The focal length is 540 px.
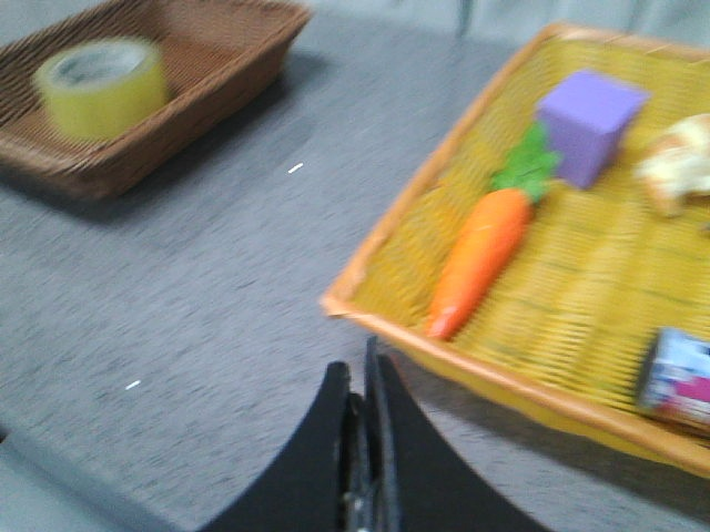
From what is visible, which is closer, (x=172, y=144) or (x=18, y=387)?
(x=18, y=387)

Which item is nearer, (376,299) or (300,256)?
(376,299)

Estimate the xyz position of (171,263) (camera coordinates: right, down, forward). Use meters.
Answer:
(-0.138, 0.008, 0.420)

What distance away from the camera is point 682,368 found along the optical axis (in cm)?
27.8

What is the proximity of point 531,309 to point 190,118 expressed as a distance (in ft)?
1.082

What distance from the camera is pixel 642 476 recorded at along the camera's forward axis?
29.1 cm

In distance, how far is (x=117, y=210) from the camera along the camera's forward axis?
0.468 m

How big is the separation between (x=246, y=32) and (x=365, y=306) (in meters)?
0.468

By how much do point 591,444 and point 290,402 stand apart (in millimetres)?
172

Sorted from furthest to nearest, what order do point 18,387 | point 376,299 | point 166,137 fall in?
point 166,137
point 18,387
point 376,299

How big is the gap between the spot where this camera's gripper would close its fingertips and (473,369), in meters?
0.157

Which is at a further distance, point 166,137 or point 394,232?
point 166,137

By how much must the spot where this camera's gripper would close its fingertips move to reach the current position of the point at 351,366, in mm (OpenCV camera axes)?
(-3, 40, 230)

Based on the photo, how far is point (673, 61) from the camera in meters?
0.474

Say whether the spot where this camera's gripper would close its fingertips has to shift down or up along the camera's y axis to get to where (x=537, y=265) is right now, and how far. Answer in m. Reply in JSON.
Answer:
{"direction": "up", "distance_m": 0.023}

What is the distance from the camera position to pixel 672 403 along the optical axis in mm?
280

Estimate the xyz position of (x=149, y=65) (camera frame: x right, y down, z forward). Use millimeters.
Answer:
(-190, -176, 517)

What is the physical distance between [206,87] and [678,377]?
0.413 m

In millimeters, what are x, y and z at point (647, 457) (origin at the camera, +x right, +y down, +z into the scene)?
(143, 99, 267)

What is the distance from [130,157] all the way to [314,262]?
0.565ft

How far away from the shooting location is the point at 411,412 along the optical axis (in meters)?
0.089

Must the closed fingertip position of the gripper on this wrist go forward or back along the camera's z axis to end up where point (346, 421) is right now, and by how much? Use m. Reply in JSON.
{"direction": "back", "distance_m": 0.028}

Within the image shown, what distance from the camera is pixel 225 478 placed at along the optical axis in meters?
0.296

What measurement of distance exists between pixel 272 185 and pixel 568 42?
301 millimetres

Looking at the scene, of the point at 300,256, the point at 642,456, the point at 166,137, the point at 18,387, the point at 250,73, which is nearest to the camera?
the point at 642,456

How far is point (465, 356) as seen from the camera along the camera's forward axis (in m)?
0.267

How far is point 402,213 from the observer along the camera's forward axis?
35.8 centimetres
